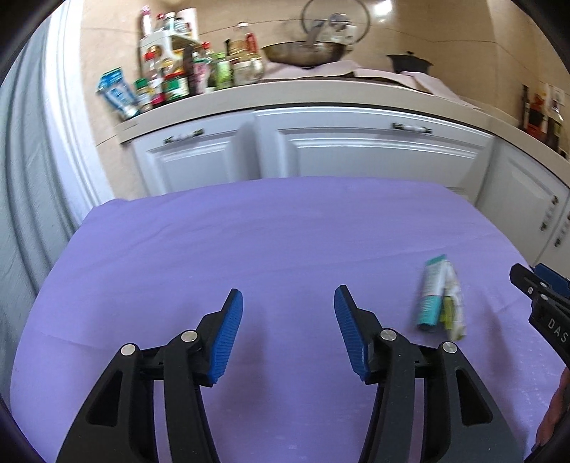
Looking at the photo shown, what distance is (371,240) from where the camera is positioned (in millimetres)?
235

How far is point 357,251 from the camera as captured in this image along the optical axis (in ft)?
0.73

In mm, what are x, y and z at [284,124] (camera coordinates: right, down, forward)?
(-8, -262, 454)

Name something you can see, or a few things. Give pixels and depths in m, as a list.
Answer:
- purple cloth [270,228]: 0.261 m
- crumpled wrapper [454,300]: 0.143 m

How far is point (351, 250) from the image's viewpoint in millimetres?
225

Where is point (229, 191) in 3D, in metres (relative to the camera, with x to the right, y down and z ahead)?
(-0.092, -0.076, 0.332)

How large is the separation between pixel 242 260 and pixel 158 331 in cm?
11.2

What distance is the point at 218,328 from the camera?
8.3 centimetres

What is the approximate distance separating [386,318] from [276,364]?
0.317ft

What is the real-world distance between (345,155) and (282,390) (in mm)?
514

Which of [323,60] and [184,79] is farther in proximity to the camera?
[323,60]

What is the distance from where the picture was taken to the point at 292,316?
172 millimetres

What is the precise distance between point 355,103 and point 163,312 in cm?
56.3

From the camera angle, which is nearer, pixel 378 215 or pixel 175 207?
pixel 378 215

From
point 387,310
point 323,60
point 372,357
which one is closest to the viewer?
point 372,357

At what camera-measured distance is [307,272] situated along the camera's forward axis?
207mm

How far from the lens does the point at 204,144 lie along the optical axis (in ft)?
1.69

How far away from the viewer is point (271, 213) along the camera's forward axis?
11.23 inches
